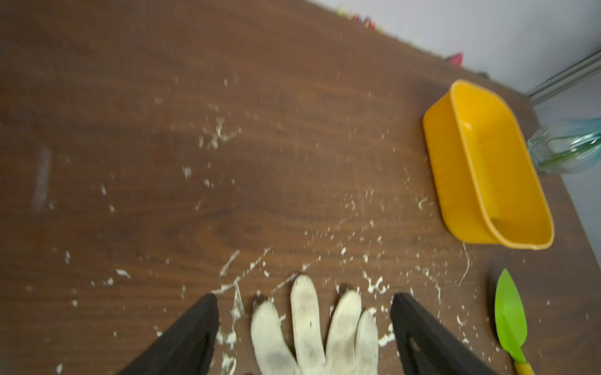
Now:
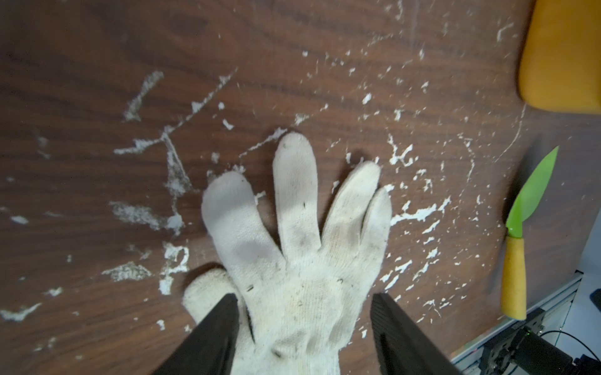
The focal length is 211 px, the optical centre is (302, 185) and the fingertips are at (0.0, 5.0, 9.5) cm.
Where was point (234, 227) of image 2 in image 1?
[267, 341]
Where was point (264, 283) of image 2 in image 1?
out of view
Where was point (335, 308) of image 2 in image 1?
out of view
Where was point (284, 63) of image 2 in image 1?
[295, 239]
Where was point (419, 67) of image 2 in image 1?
[372, 229]
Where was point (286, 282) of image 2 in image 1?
out of view
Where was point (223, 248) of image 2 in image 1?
[260, 357]
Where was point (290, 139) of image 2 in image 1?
[300, 279]
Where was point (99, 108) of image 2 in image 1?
[210, 270]
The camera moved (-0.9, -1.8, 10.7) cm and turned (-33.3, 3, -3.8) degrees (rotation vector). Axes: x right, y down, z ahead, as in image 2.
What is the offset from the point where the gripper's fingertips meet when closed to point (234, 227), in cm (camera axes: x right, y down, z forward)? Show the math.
Same point in image 1: (267, 341)
Lens distortion: small, but non-square pixels can throw off triangulation
Depth by eye ≈ 11.6 cm
Right of the camera = (x - centre x) × depth / focal length = (234 - 302) × 11.6 / 211 = -3.7 cm
Down from the camera = (y - centre y) × depth / focal length = (227 - 185) × 11.6 / 211 = 2.3 cm
From the fingertips = (right, down, depth) - fingertips = (-3.7, 2.3, 11.6) - (0.0, 5.0, 9.5) = (-3.7, -2.7, 2.1) cm
Is that point where the fingertips would close? no
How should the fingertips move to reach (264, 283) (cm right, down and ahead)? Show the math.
Same point in image 1: out of view, so can't triangulate
Depth by eye ≈ 12.7 cm
Right of the camera ≈ -2.3 cm
Down from the camera ≈ 5.6 cm
From the fingertips = (right, down, depth) - fingertips = (-2.3, 5.6, 12.7) - (0.0, 5.0, 9.5) = (-2.3, 0.6, 3.2) cm
Is that point where the fingertips would close? no
